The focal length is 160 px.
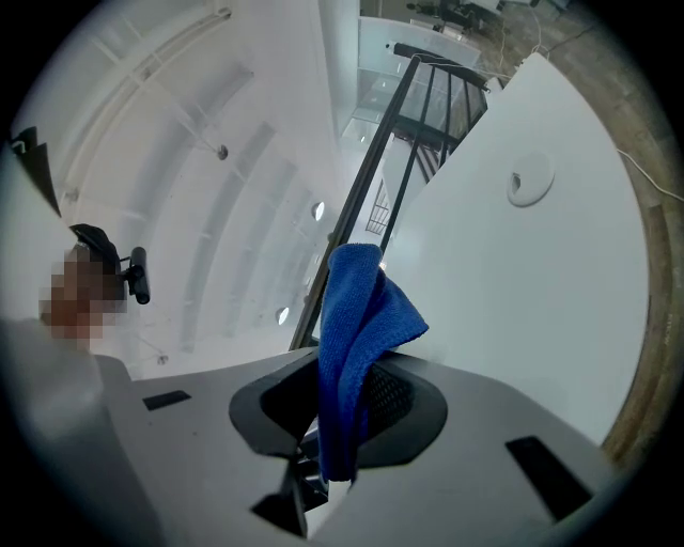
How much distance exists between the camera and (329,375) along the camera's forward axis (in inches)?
3.35

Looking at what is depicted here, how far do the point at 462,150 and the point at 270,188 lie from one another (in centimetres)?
459.7

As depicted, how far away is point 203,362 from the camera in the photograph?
2.807m

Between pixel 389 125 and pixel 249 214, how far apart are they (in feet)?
12.405

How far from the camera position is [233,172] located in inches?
104.31

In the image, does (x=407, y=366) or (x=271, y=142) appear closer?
(x=407, y=366)

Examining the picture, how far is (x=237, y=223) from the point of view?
330.6 cm

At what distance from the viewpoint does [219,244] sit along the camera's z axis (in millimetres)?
3018

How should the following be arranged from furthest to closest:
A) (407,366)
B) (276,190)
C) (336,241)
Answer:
1. (276,190)
2. (336,241)
3. (407,366)

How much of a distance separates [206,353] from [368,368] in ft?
15.605

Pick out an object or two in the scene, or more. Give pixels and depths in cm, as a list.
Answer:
- cloth (353,322): 9.1 cm

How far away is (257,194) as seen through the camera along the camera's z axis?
3492 mm

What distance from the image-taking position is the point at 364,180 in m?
0.753

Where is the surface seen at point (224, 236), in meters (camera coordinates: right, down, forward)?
(-2.593, -0.775, 3.094)

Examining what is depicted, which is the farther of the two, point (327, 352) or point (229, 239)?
point (229, 239)

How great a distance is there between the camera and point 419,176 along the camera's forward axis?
215.4 centimetres

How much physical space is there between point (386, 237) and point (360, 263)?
70.2 centimetres

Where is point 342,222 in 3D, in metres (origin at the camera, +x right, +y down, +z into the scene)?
(0.003, -0.232, 0.750)
